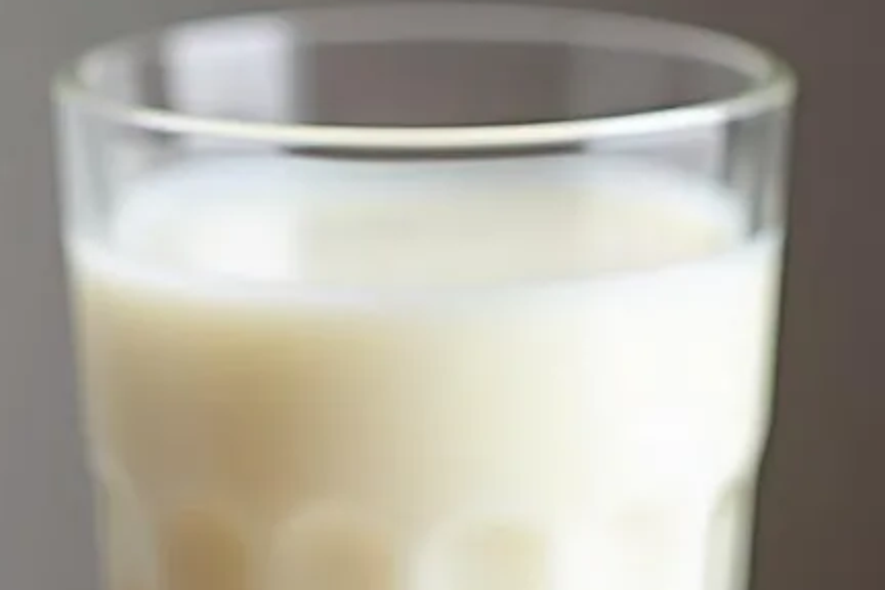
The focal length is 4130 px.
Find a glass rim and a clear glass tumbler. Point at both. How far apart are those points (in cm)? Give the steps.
Glass rim: at (459, 29), depth ≈ 48.2 cm
Clear glass tumbler: at (437, 550), depth ≈ 44.4 cm
Gap across the image ≈ 6.3 cm
Depth gap = 48.2 - 44.4 = 3.8 cm
Distance = √(gap across the image² + depth gap²) = √(6.3² + 3.8²) = 7.4 cm
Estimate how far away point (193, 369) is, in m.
0.444
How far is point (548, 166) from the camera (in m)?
0.434
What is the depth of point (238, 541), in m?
0.451
